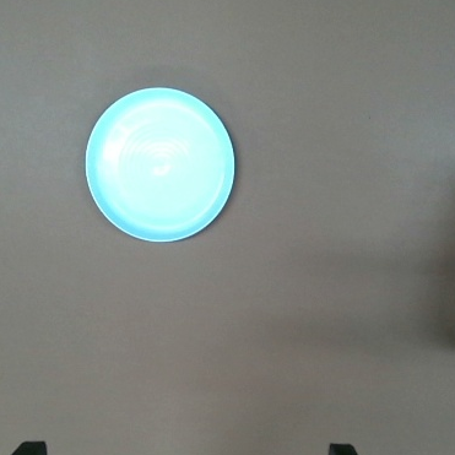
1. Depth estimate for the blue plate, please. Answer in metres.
0.589
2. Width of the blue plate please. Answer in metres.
0.182
